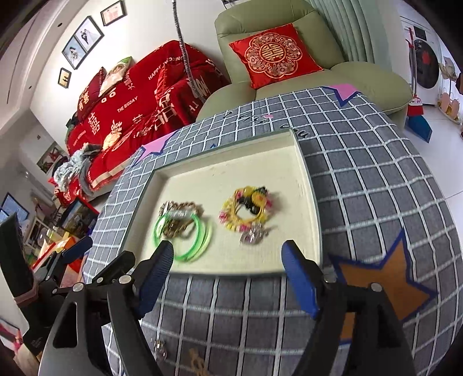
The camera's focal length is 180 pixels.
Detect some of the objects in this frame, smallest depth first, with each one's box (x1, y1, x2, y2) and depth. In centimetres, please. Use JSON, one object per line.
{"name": "silver charm", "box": [240, 222, 268, 244], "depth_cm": 20.2}
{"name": "colorful beaded bracelet", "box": [218, 186, 272, 232], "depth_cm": 20.6}
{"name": "green bracelet", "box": [153, 212, 210, 261], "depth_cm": 23.3}
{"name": "silver jewelry piece", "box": [167, 209, 193, 220], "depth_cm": 25.8}
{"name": "white rectangular tray", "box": [122, 130, 321, 275], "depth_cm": 26.9}
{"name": "silver charm", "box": [159, 201, 174, 217], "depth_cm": 27.1}
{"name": "red cushion", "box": [229, 24, 323, 89], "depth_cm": 69.5}
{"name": "red cushion", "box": [155, 61, 186, 102], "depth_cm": 87.2}
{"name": "red covered sofa", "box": [57, 40, 229, 206], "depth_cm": 130.6}

